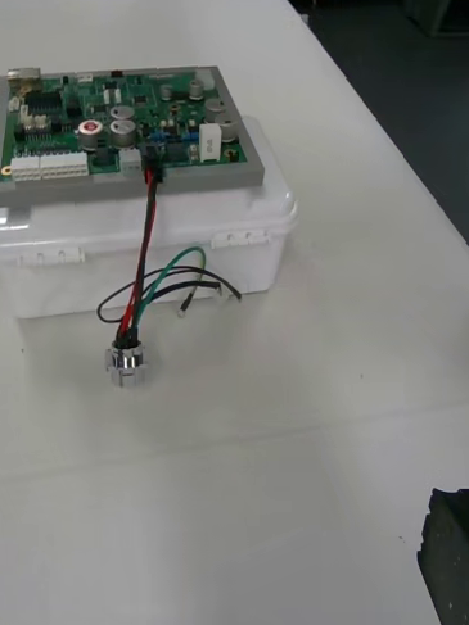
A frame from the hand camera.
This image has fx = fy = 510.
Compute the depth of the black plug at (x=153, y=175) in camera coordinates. 33.6 centimetres or so.
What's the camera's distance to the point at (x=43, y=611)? 31.8 centimetres.
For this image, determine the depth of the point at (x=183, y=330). It's roughly 45.9 centimetres from the lens.
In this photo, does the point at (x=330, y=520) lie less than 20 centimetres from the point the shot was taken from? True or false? false
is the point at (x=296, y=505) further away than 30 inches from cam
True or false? false
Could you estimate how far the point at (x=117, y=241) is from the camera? I'd say 37.5 centimetres.
